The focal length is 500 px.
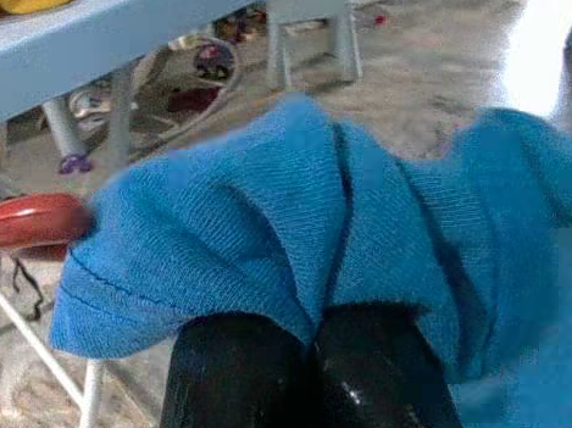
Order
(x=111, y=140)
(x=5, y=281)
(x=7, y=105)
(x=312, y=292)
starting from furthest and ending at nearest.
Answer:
1. (x=5, y=281)
2. (x=111, y=140)
3. (x=7, y=105)
4. (x=312, y=292)

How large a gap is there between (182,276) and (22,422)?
1000mm

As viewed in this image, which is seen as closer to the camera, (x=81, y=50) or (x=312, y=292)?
(x=312, y=292)

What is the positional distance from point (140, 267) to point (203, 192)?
1.5cm

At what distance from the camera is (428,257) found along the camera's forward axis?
0.244 feet

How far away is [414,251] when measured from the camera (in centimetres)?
7.3

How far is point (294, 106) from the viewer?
0.082 m

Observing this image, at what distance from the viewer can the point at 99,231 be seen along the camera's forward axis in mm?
80

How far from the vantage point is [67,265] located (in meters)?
0.081

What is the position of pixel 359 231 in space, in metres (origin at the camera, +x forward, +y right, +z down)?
(0.071, 0.010, 0.002)

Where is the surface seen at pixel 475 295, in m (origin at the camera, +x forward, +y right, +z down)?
(0.082, 0.030, 0.013)

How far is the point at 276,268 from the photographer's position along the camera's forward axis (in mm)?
72

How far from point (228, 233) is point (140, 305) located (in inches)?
0.69

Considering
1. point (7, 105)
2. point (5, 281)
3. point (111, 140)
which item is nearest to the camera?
point (7, 105)

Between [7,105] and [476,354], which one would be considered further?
[7,105]

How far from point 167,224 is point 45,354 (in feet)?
2.936

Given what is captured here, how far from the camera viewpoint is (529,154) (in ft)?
0.294

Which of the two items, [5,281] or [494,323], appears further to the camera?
[5,281]

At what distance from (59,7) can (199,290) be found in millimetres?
356

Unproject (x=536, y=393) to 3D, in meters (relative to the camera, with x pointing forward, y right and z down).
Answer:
(0.102, 0.049, 0.035)

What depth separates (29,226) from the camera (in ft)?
0.271

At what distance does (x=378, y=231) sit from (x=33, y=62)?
0.316 meters

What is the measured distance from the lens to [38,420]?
2.870ft
